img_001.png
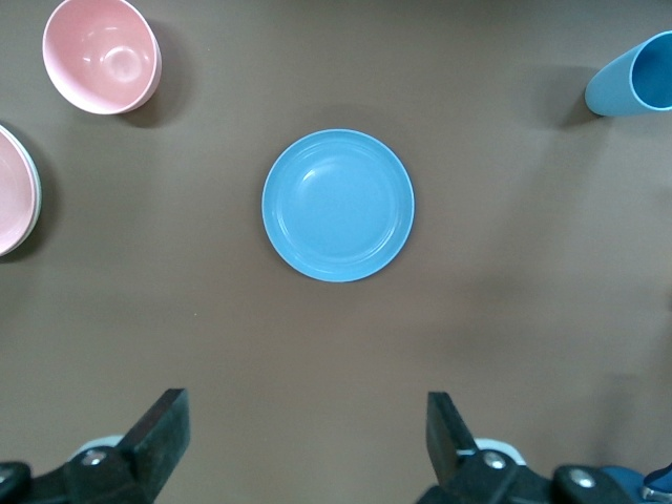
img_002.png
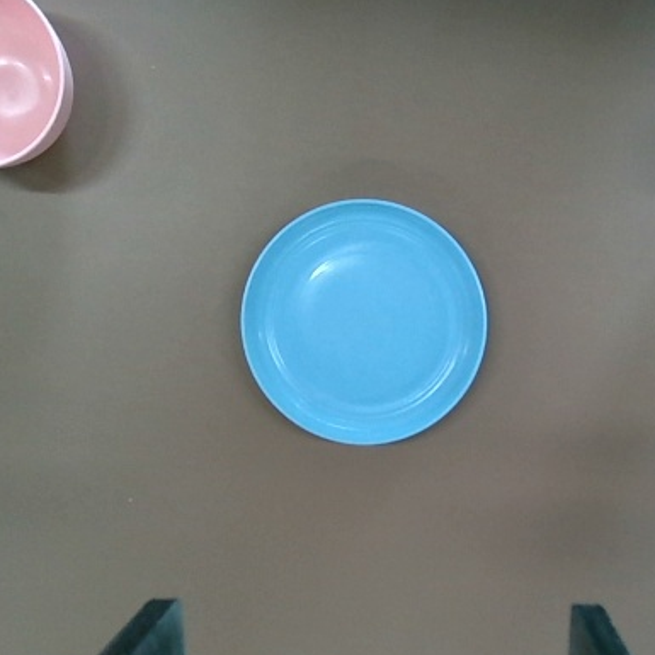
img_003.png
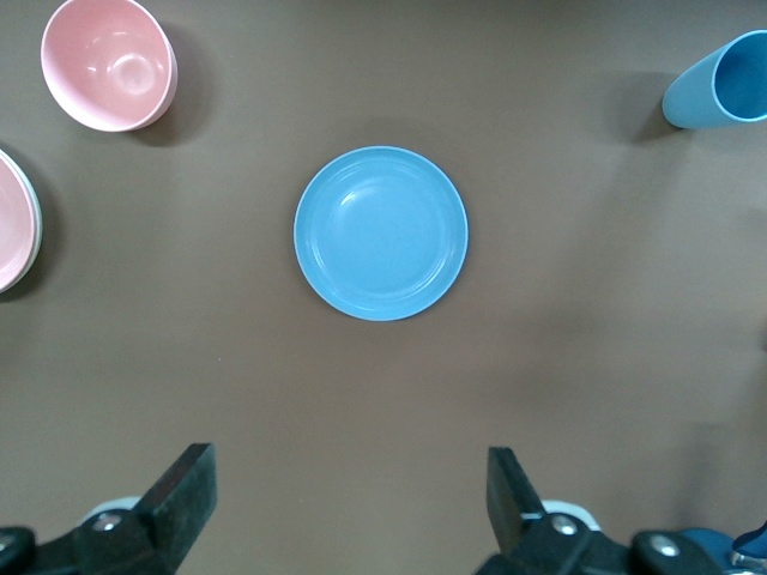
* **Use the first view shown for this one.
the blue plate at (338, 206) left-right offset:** right by 1.5cm
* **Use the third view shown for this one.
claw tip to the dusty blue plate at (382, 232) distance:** 40.4cm
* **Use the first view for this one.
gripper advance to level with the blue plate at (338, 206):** 39.6cm
